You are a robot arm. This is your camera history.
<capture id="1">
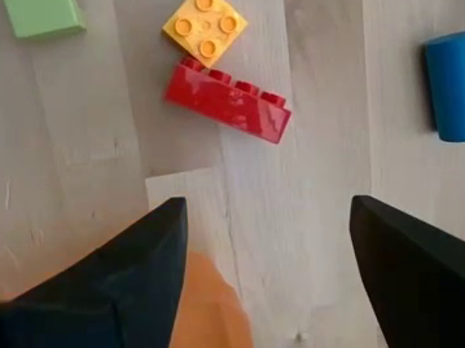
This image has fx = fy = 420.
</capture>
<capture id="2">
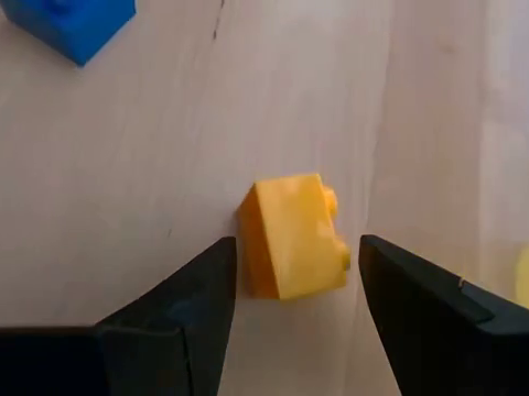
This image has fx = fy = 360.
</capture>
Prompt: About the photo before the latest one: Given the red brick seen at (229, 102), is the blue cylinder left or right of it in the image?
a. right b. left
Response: a

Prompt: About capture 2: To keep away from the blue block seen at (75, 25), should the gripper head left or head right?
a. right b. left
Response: a

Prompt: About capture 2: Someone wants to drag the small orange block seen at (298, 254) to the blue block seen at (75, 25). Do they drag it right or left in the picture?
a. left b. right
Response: a

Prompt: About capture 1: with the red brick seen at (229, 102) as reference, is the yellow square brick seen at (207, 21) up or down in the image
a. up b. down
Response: a

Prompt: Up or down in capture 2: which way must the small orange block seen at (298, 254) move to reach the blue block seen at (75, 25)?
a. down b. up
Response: b

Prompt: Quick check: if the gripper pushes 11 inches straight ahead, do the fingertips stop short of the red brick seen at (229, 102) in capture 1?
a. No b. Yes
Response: a

